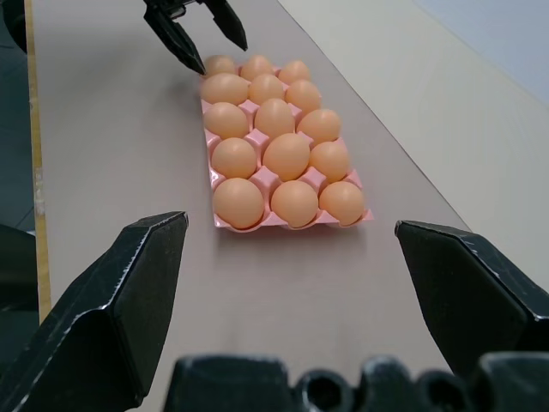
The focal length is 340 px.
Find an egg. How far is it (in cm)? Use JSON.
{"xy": [294, 201], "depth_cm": 27.1}
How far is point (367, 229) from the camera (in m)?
0.32
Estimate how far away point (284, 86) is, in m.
0.39
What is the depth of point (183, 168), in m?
0.32
